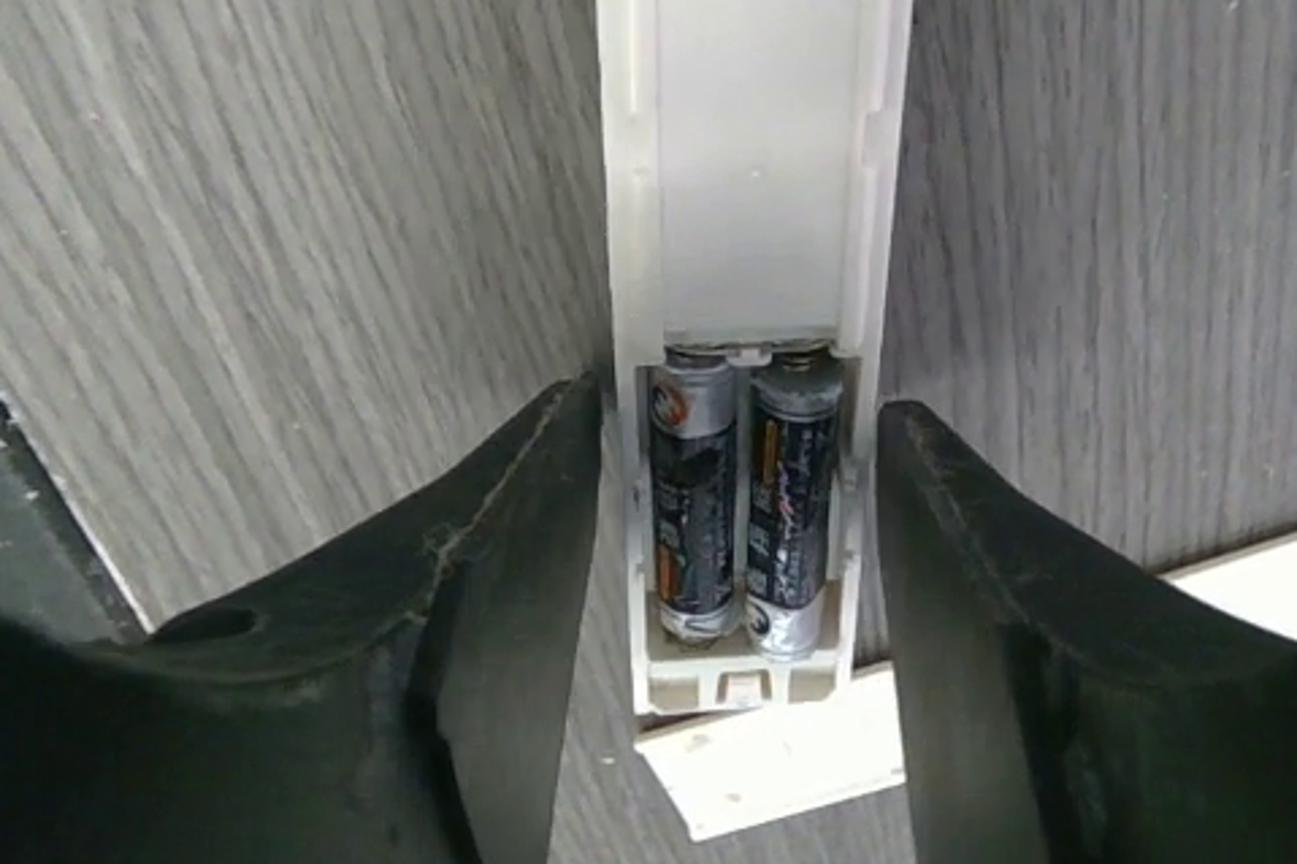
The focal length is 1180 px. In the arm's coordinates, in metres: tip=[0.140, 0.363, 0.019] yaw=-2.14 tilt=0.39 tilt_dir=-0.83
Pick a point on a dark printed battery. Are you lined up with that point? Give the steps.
Dark printed battery: pixel (689, 394)
Going straight down, the gripper lands at: (732, 409)
Error right in the image ≈ -0.007 m
Error up in the image ≈ 0.015 m
Image right, in the arm's axes = (cos(yaw), sin(yaw)) = (cos(-2.14), sin(-2.14)) = (-0.539, -0.842)
Image up, in the arm's axes = (-sin(yaw), cos(yaw)) = (0.842, -0.539)
Move = error right × image right + error up × image up = -0.007 × (-0.539, -0.842) + 0.015 × (0.842, -0.539) = (0.016, -0.002) m
Goal = tip + move = (0.140, 0.363) + (0.016, -0.002) = (0.156, 0.361) m
Length of the move = √(0.016² + (-0.002)²) = 0.016 m
Lined up (within 0.02 m)? 0.016 < 0.02, so yes
